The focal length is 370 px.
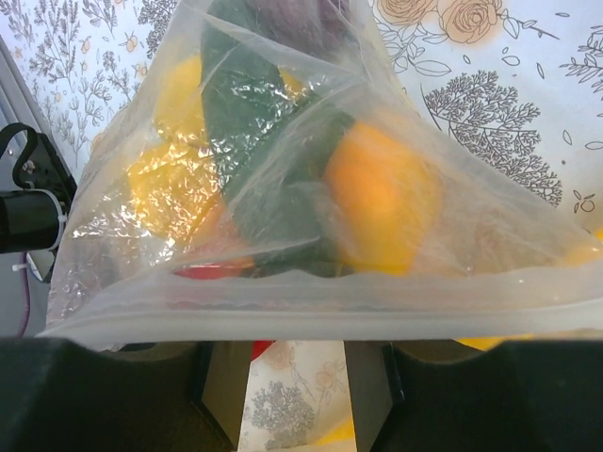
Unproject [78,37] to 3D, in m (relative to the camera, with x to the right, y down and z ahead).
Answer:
(-0.223, -0.193, 0.366)

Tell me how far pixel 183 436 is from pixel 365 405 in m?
0.045

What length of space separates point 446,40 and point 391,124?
2.18 inches

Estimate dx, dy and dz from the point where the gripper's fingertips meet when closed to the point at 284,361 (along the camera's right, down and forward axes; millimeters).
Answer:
(-12, 79, 127)

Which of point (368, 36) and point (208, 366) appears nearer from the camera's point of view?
point (208, 366)

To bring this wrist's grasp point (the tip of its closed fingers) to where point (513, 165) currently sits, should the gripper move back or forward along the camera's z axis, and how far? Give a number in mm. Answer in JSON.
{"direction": "forward", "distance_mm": 46}

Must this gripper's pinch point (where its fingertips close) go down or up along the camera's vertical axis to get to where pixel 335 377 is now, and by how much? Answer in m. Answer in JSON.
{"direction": "down", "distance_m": 0.083}

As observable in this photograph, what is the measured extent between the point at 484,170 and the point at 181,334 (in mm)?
182

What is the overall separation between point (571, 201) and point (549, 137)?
3.4 centimetres

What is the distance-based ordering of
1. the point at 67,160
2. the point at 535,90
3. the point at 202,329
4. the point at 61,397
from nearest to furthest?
the point at 61,397, the point at 202,329, the point at 535,90, the point at 67,160

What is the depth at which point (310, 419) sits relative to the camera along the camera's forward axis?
0.269m

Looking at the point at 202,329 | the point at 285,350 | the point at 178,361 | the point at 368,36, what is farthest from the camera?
the point at 285,350

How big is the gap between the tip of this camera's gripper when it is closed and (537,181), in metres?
0.138

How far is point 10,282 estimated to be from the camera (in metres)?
0.474

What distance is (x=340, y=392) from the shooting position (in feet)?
0.839

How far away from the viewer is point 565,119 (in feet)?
0.600

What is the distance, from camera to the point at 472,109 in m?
0.203

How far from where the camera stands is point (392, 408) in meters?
0.064

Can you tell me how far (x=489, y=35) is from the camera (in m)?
0.196

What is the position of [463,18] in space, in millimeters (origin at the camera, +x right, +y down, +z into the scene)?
(89, -117, 202)

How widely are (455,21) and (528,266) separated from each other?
138 millimetres

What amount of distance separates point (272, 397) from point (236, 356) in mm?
205

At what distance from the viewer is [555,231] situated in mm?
186

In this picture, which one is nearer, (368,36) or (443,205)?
(443,205)

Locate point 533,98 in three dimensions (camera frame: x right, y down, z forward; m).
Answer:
(0.120, -0.068, 0.189)

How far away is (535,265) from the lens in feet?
0.604
